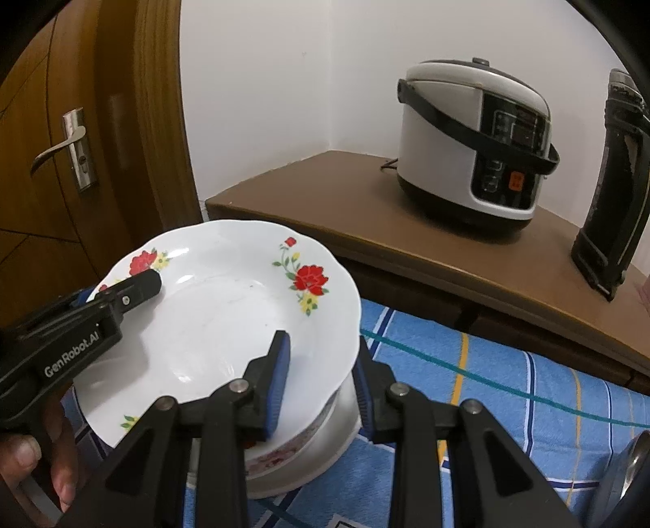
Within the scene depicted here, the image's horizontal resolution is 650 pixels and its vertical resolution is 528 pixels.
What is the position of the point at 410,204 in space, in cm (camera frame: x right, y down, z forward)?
(12.7, -9.9, 31.3)

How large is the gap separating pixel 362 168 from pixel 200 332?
434 mm

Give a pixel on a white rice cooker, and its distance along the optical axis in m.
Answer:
(471, 138), 0.178 m

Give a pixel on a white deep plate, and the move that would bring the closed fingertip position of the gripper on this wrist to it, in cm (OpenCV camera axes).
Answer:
[219,317], offset (-6.4, -1.1, 2.2)

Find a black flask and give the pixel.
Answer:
(609, 183)

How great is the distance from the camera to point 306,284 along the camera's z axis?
0.508 ft

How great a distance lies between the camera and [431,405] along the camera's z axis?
0.071 meters

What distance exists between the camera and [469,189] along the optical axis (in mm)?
213

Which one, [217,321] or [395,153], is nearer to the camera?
[217,321]

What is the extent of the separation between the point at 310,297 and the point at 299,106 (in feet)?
1.510

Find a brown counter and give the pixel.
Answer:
[325, 203]

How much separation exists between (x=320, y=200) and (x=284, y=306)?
20.5 centimetres

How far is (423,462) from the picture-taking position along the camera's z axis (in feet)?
0.146

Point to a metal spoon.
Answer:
(634,467)

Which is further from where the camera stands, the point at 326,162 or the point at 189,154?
the point at 326,162

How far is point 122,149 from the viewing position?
0.238 m

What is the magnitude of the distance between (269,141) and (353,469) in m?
0.478

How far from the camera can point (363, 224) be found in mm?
265

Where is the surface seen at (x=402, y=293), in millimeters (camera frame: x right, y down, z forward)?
(89, 17, 250)

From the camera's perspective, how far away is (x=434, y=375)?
6.75 inches

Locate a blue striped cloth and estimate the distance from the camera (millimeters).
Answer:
[488, 386], 156 millimeters

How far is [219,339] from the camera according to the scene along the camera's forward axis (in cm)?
14.1

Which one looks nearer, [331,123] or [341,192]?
[341,192]
